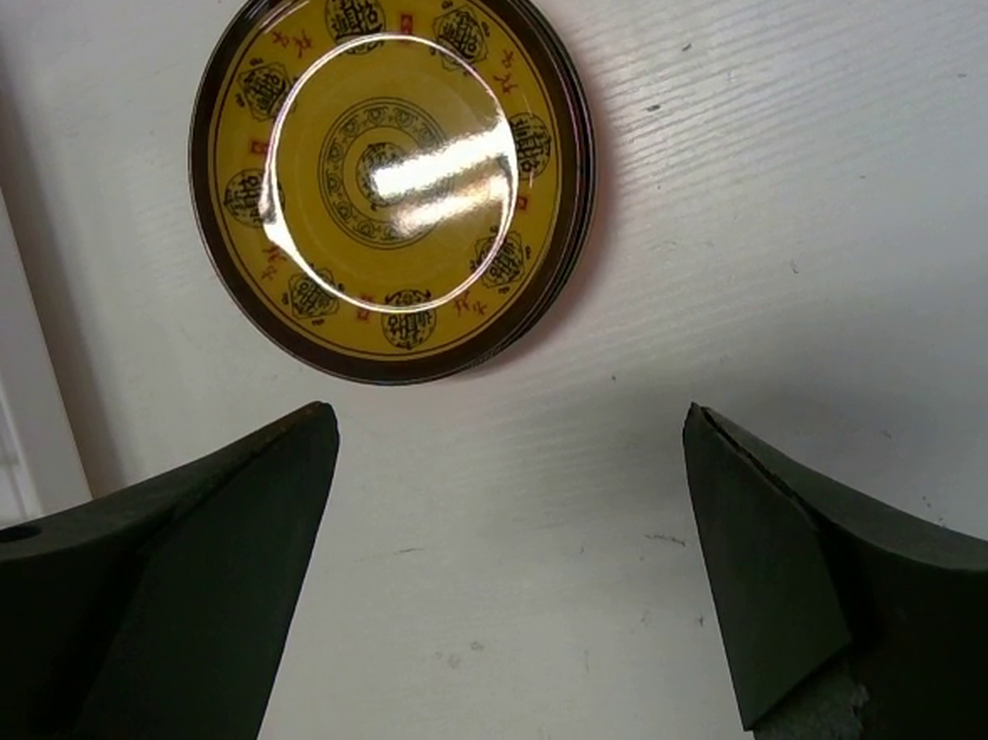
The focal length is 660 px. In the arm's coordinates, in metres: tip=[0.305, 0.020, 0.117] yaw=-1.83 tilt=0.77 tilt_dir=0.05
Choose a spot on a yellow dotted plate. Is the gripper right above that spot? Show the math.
Yellow dotted plate: pixel (386, 64)
Going straight down, the gripper lands at: (601, 347)
Offset right in the image ~ -0.077 m
Offset up in the image ~ 0.104 m
Image right, in the arm's axes = (cos(yaw), sin(yaw)) = (cos(-1.83), sin(-1.83)) = (-0.256, -0.967)
Image up, in the arm's axes = (-sin(yaw), cos(yaw)) = (0.967, -0.256)
Move = offset right * image right + offset up * image up = -0.077 * (-0.256, -0.967) + 0.104 * (0.967, -0.256) = (0.120, 0.048) m
New position = tip + move = (0.305, 0.020) + (0.120, 0.048) = (0.425, 0.068) m
Distance to move = sqrt(0.120**2 + 0.048**2) = 0.129 m
Lined up (within 0.02 m)? 0.129 >= 0.02, so no
